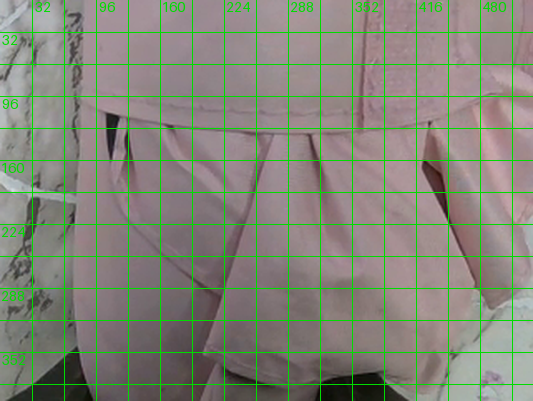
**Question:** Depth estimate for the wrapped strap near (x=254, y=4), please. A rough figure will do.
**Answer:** ~0.09 metres

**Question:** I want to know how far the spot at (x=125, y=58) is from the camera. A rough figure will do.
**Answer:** ~0.09 metres

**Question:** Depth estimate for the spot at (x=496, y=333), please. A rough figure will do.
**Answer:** ~0.17 metres

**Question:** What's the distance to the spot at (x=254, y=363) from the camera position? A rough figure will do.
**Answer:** ~0.10 metres

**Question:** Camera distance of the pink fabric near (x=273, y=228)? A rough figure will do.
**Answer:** ~0.09 metres

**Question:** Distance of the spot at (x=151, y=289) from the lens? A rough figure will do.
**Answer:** ~0.10 metres

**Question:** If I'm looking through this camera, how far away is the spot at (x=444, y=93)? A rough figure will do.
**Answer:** ~0.11 metres

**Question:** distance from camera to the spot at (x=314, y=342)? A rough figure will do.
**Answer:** ~0.10 metres

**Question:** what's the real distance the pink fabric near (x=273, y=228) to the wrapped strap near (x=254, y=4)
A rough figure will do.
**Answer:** ~0.03 metres

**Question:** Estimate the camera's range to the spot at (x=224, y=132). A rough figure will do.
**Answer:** ~0.09 metres

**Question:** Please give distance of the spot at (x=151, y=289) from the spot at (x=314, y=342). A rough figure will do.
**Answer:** ~0.02 metres

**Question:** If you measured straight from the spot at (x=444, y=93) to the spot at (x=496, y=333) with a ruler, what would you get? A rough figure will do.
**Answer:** ~0.08 metres

